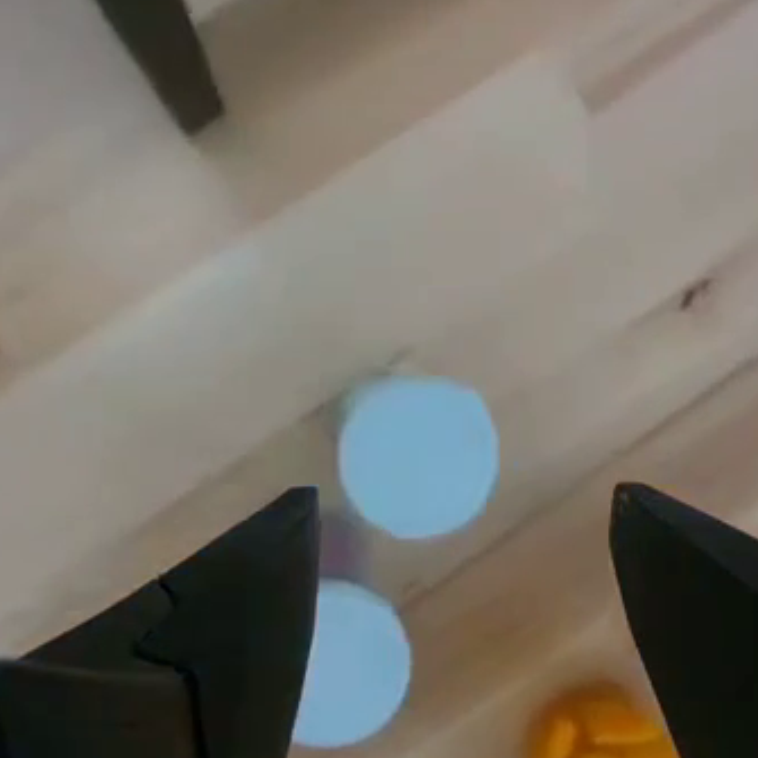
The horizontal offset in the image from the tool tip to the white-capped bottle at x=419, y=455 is 0.7cm left.
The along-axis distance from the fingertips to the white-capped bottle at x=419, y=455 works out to 0.8cm.
